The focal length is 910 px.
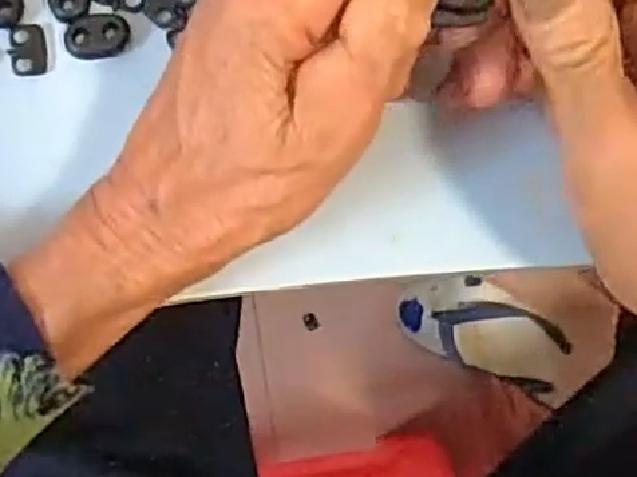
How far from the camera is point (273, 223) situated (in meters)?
0.245

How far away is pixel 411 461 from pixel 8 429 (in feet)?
2.230

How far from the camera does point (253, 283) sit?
28.7 cm

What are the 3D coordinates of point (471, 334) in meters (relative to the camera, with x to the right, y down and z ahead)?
(0.153, 0.098, 0.960)

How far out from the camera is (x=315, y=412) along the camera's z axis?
0.982 m

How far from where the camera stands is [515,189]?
300 millimetres

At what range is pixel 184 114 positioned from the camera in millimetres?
235

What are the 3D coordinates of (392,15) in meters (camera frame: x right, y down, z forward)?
(0.018, -0.056, 0.232)

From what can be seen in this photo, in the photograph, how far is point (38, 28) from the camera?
300mm

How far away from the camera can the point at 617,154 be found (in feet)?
0.790

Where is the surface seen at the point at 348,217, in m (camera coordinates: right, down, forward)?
(0.008, -0.007, 0.299)

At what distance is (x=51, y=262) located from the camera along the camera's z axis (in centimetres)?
24.8

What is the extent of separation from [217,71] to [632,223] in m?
0.114

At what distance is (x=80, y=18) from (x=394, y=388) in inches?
28.65

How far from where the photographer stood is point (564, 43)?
23.8 cm

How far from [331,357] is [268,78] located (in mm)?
782
